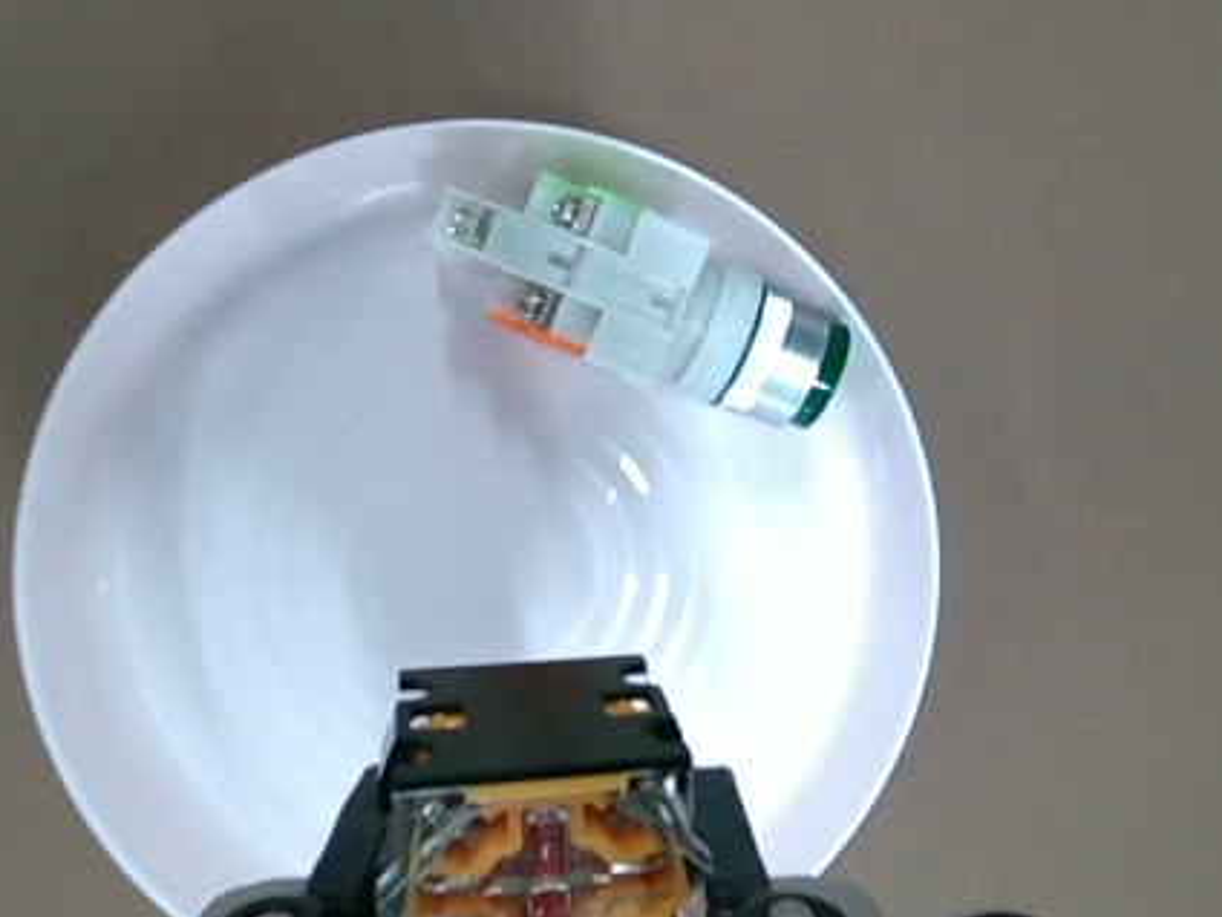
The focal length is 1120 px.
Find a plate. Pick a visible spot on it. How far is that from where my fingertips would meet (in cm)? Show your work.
Where the fingertips would meet: at (550, 823), depth ≈ 16.4 cm
Plate: at (306, 485), depth ≈ 23.3 cm
Forward = object depth − fingertip depth = 23.3 − 16.4 = 6.9 cm
Right of the fingertips ≈ -5.5 cm
Down from the fingertips ≈ -4.5 cm
Total distance = √(forward² + right² + down²) = √(6.9² + (-5.5)² + (-4.5)²) = 9.9 cm
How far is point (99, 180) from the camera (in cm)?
22.7
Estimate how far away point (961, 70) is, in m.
0.242
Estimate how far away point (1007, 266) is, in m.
0.246
